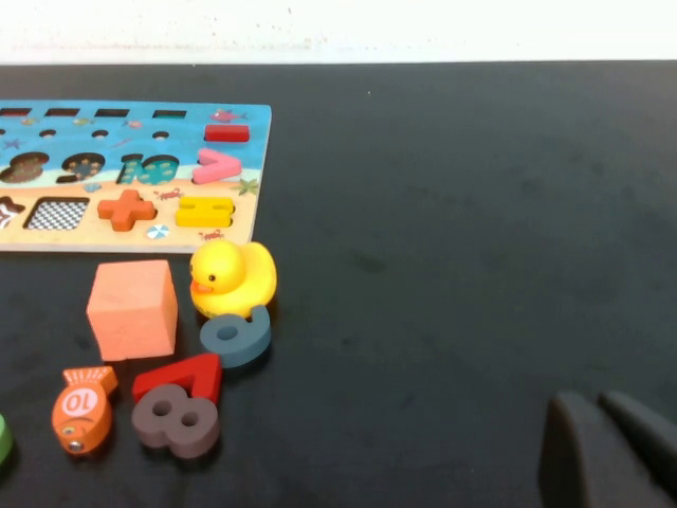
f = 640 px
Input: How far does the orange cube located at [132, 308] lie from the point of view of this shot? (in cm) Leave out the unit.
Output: 30.7
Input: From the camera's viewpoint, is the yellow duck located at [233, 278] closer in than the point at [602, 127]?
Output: Yes
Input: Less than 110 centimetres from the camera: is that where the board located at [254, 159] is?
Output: Yes
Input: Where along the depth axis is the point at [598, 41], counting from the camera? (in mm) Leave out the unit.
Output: 584
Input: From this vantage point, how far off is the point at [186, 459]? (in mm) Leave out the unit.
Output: 293
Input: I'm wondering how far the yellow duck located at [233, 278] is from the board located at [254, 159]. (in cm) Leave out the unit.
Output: 14.8
